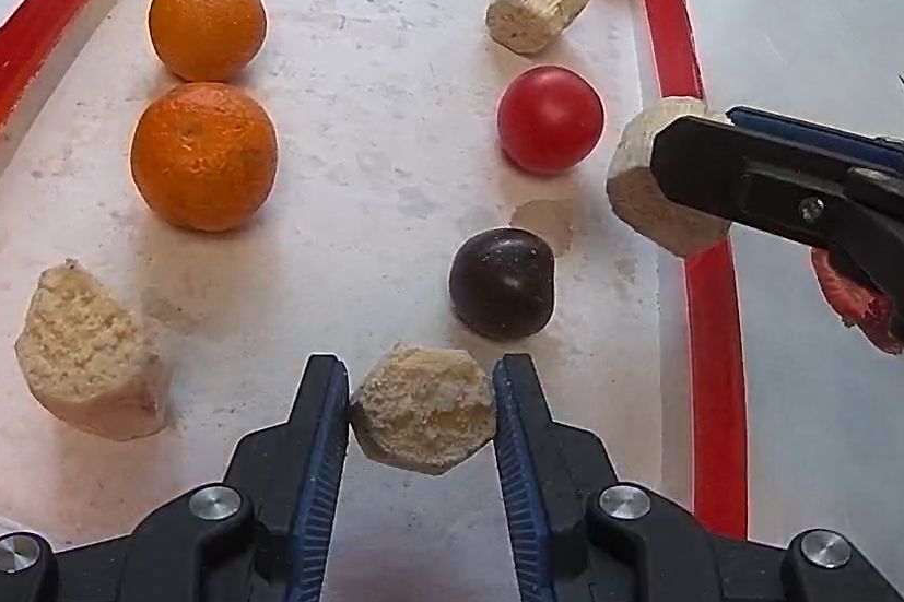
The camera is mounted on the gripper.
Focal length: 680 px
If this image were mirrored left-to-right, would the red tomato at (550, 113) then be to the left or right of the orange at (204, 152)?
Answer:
left
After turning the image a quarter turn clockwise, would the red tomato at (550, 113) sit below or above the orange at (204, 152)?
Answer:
below
